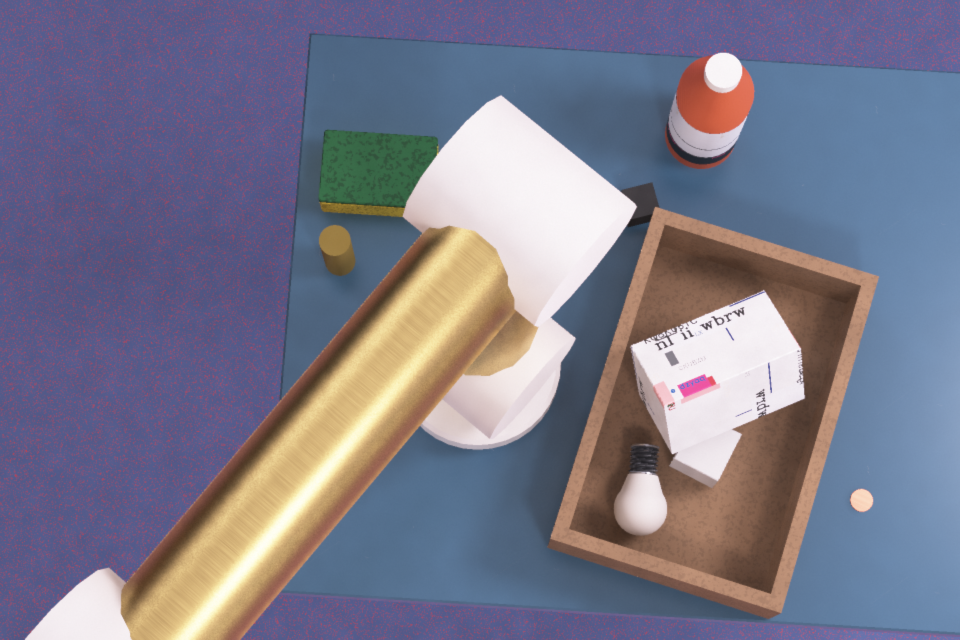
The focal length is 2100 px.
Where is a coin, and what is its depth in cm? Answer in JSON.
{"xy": [861, 500], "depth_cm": 182.6}
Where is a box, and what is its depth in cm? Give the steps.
Pixel: (718, 371)
Edges: (644, 403), (794, 339)
Size in pixels = √((794 − 644)² + (403 − 339)²) = 163 px
Real size ≈ 13.9 cm
Distance = focal length × real size / size in pixels = 2100 × 13.9 / 163 = 179.1 cm
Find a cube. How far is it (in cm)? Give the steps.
Pixel: (643, 203)
Edges: (635, 186), (644, 222)
Size in pixels = √((644 − 635)² + (222 − 186)²) = 37 px
Real size ≈ 3.3 cm
Distance = focal length × real size / size in pixels = 2100 × 3.3 / 37 = 187.3 cm
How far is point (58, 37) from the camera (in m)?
2.897
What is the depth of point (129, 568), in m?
2.747
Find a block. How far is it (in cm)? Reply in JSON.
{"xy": [707, 457], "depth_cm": 178.4}
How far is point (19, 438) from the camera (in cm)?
278.2
